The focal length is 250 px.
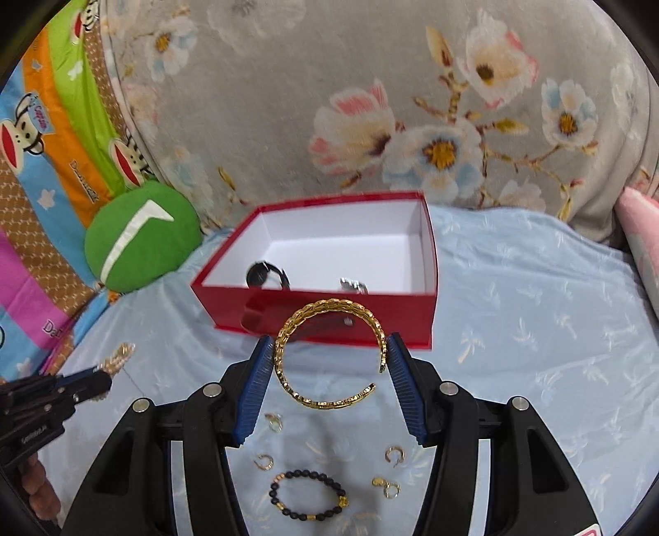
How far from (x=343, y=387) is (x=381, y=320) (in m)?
0.086

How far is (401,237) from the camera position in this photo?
463mm

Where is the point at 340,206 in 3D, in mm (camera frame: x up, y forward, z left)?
(130, 461, -16)

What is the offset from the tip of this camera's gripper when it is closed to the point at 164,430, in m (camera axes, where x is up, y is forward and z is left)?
(-0.012, -0.072, 0.054)

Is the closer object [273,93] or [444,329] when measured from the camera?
[444,329]

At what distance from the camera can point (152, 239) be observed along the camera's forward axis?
1.796ft

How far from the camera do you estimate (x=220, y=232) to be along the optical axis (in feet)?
2.175

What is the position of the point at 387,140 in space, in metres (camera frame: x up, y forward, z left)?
(0.261, 0.431, -0.107)

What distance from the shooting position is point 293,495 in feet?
0.556

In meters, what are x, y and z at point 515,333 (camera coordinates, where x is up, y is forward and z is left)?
(-0.075, 0.271, -0.247)

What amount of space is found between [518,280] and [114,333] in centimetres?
79.6

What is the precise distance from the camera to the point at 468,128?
14.49 inches

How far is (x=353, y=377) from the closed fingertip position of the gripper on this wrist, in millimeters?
166

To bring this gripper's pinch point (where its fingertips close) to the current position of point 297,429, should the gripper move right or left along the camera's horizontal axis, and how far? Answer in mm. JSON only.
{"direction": "left", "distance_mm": 36}

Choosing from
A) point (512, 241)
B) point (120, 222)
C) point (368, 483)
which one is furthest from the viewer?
point (120, 222)

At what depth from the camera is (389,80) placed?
0.337 metres

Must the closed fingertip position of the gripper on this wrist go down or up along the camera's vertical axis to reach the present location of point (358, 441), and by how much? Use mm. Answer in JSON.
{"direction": "down", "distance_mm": 123}

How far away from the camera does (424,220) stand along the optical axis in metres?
0.387

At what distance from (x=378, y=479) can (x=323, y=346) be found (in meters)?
0.181

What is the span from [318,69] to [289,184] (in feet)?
0.874

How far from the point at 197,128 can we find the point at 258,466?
24.67 inches

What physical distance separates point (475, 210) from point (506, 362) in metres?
0.385

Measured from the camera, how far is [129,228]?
51.2 centimetres

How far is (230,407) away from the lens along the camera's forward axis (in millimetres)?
68

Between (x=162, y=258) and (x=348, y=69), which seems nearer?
(x=348, y=69)

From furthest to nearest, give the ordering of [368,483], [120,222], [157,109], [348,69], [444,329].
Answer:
1. [120,222]
2. [157,109]
3. [348,69]
4. [444,329]
5. [368,483]

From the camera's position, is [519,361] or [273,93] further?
[273,93]
